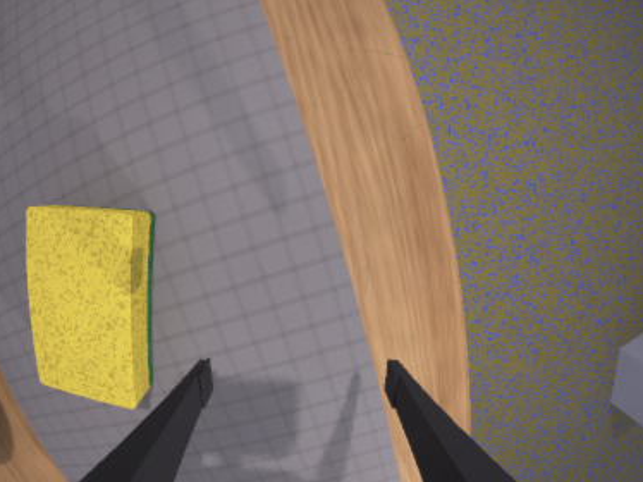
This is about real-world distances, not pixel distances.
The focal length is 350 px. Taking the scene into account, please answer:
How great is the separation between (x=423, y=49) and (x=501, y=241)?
2.269ft

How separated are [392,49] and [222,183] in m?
0.117

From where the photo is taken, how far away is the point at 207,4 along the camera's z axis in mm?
156

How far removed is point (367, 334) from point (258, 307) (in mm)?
61

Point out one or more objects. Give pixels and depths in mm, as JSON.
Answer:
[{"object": "sponge", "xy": [91, 300], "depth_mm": 138}]

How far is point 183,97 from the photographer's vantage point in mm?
161

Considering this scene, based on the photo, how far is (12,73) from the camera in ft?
0.476

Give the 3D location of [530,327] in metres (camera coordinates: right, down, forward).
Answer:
(0.814, 0.312, 1.143)

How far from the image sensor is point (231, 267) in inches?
6.83

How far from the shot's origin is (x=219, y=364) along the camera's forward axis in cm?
17.9

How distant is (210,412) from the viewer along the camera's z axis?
18.2 centimetres

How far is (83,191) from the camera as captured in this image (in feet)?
0.528

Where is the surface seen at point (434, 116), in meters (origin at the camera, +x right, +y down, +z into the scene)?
(0.360, -0.400, 1.022)

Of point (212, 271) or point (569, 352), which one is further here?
point (569, 352)

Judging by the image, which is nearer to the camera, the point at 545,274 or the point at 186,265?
the point at 186,265

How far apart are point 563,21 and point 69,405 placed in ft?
5.943

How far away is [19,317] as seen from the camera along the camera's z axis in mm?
164
